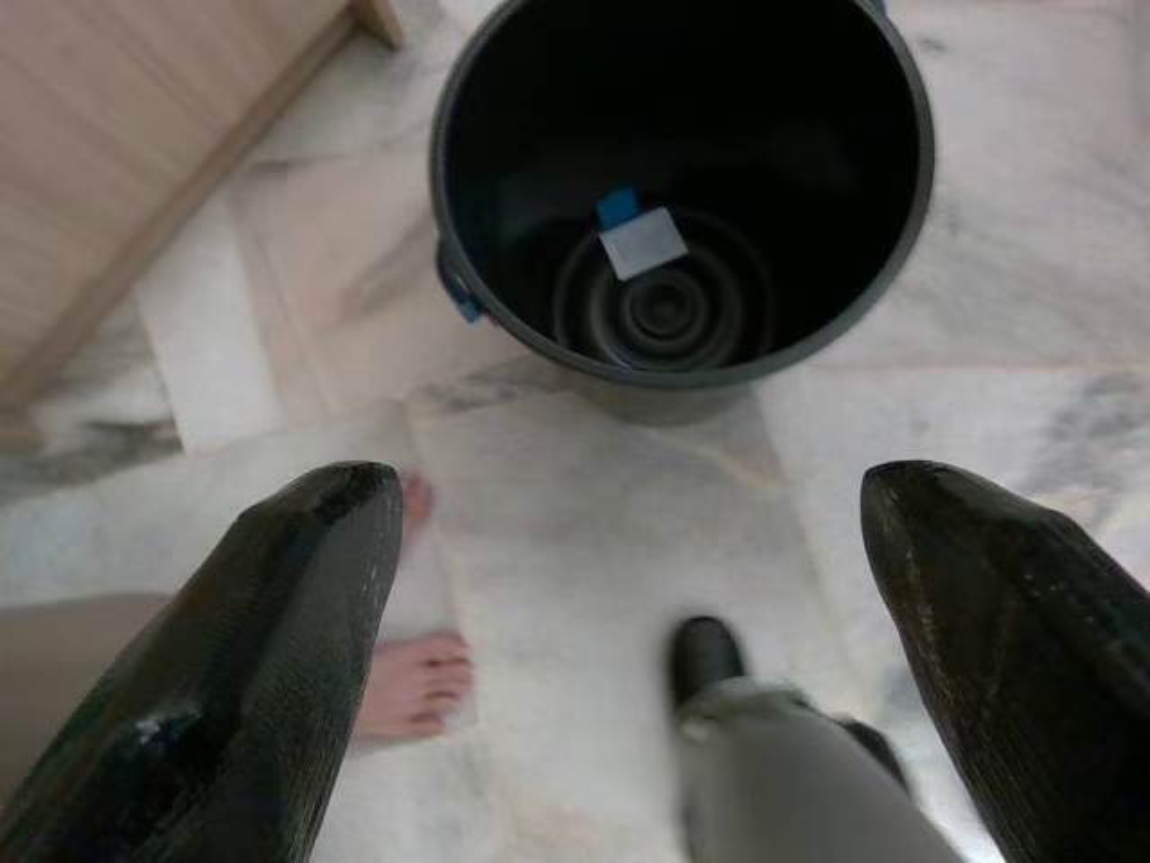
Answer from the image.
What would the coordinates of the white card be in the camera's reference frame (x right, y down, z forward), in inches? (2.5, -7.2, 27.3)
